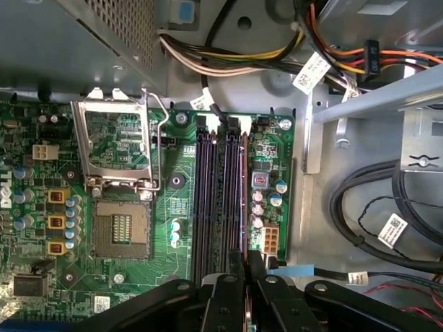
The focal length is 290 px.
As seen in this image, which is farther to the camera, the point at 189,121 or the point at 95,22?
the point at 189,121

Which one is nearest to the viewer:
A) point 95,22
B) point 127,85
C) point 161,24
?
point 95,22

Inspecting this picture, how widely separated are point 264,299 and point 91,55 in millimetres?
114

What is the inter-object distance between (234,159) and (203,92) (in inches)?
2.15

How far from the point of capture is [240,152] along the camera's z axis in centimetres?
19.1

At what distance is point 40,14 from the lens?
3.13 inches

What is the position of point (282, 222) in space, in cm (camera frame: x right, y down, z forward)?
(4.4, 4.0, 20.3)

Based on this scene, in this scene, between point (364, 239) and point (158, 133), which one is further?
point (364, 239)

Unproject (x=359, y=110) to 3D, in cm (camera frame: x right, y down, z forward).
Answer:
(6.4, -2.6, 13.1)

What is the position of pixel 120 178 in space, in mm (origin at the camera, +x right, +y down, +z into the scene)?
(-69, 9, 195)

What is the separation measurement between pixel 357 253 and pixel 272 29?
7.09 inches

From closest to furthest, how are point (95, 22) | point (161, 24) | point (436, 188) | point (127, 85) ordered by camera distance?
point (95, 22)
point (127, 85)
point (161, 24)
point (436, 188)

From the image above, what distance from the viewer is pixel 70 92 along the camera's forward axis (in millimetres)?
204

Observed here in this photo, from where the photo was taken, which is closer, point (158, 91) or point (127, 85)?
point (127, 85)

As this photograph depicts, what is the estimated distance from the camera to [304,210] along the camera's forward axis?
0.706 ft

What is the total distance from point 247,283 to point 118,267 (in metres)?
0.12

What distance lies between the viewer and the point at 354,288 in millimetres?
221

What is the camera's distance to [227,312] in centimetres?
8.8

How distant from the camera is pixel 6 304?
0.21 metres

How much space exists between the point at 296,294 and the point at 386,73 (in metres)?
0.16

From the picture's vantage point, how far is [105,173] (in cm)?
19.5

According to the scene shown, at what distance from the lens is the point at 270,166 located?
200mm

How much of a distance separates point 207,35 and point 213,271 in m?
0.17
